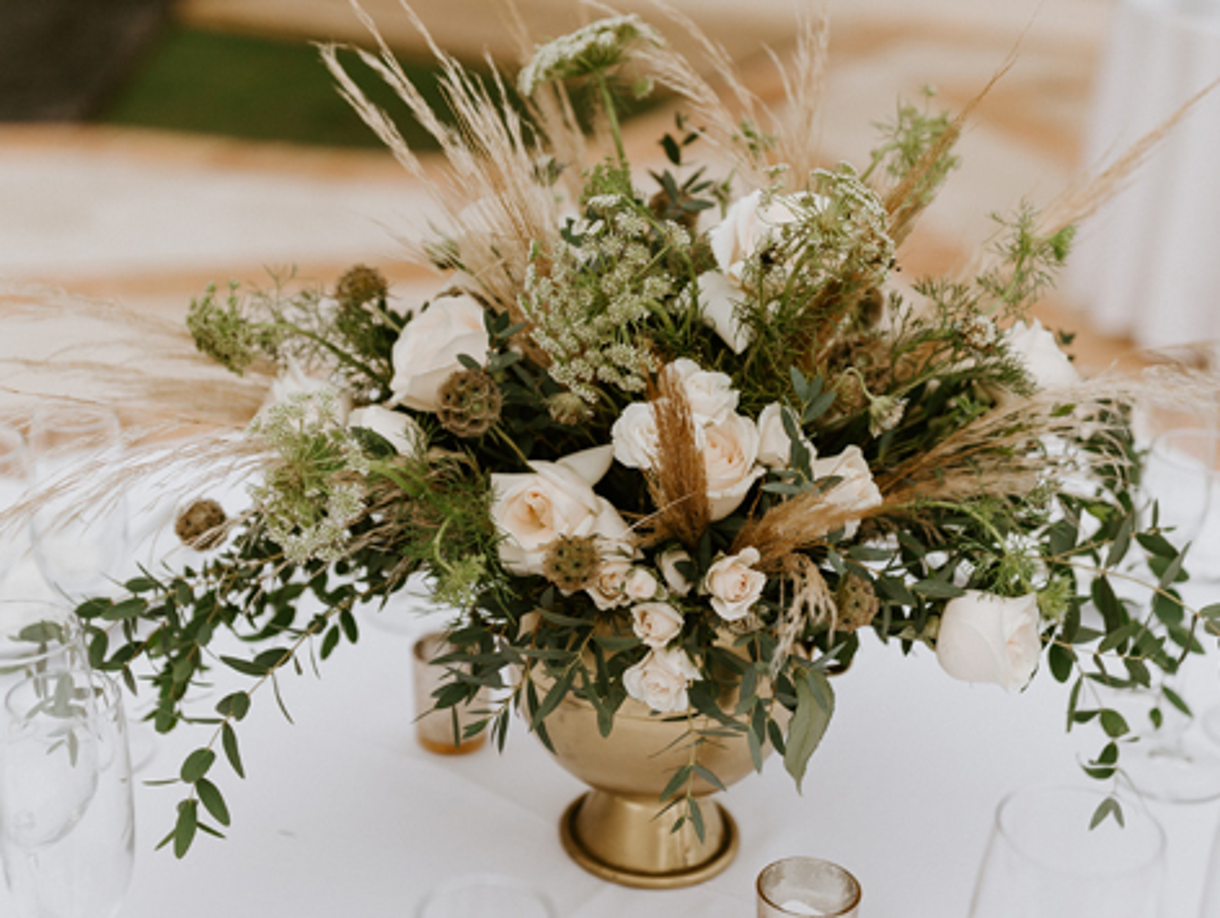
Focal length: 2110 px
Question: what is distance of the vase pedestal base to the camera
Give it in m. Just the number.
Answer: 1.32

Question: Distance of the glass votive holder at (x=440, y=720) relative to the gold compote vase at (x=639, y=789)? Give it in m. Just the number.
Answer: 0.19

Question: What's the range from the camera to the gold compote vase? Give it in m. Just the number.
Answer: 1.29

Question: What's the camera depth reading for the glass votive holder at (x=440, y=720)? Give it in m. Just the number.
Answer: 1.42

